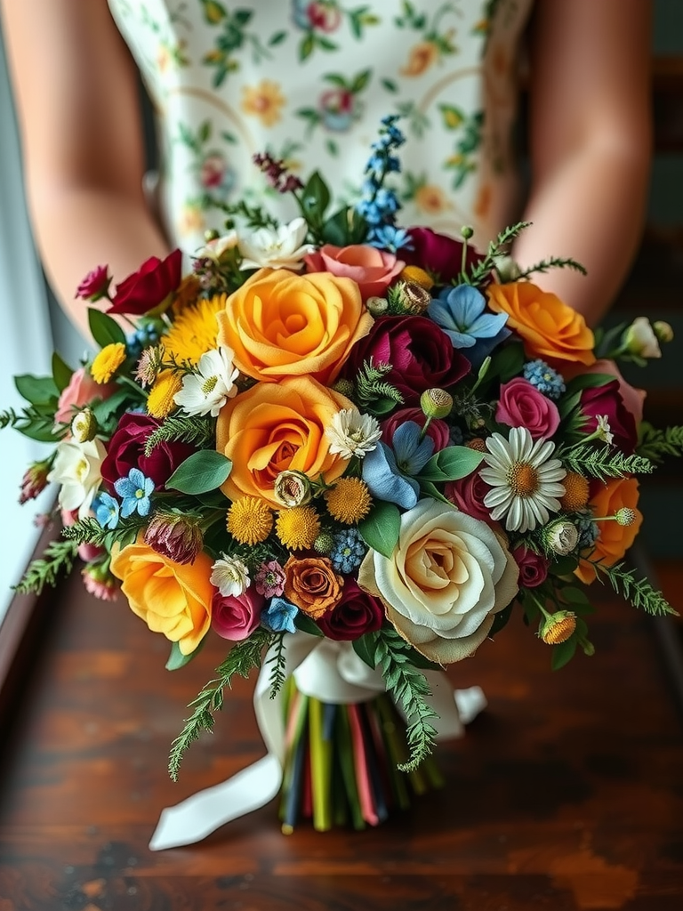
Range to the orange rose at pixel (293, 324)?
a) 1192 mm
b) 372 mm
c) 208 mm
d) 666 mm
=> d)
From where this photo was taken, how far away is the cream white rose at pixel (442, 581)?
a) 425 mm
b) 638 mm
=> b)
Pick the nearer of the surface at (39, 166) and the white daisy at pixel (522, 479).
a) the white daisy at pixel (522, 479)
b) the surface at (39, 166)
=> a)
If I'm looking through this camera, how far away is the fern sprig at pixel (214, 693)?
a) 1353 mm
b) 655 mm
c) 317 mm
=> b)
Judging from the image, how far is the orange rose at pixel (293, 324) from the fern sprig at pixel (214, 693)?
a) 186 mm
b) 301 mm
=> a)
